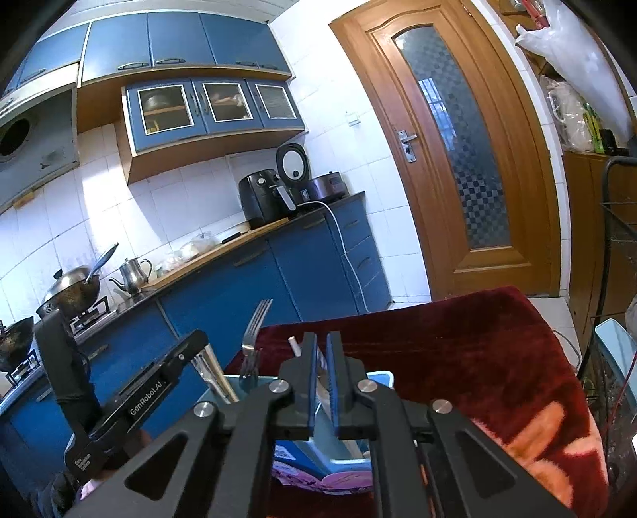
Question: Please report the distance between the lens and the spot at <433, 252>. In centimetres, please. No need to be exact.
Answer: 130 centimetres

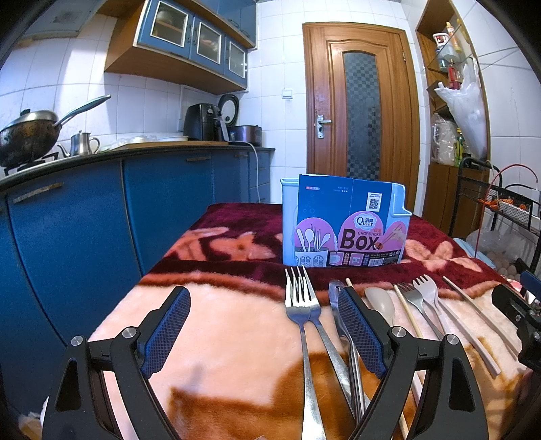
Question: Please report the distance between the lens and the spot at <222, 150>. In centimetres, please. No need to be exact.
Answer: 98 centimetres

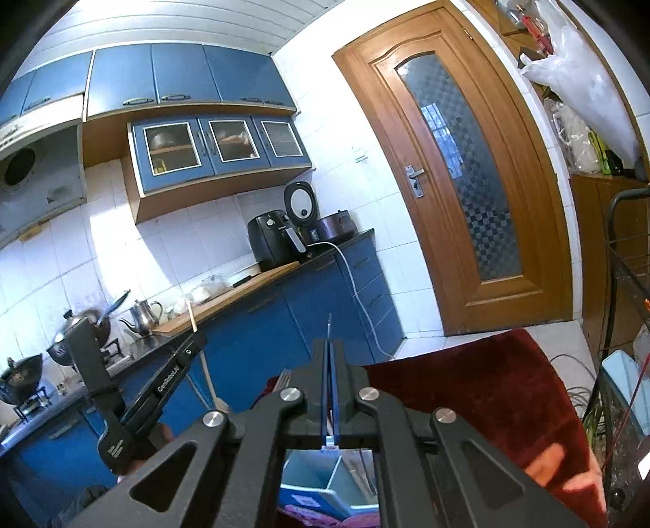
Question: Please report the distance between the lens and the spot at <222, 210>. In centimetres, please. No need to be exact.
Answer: 134 centimetres

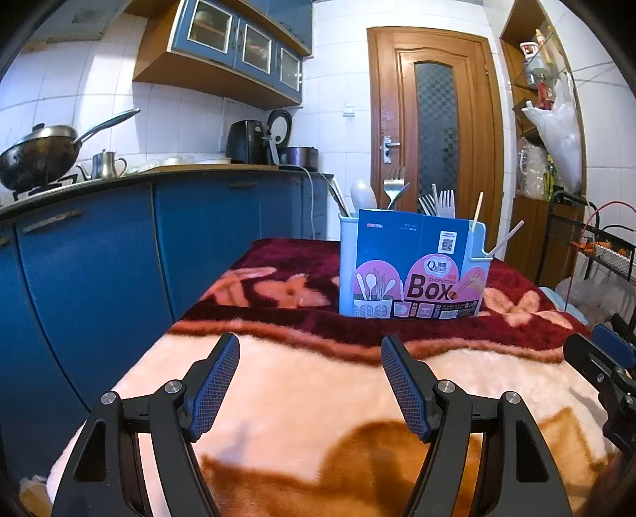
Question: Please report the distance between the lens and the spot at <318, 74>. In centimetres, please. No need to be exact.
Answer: 132 centimetres

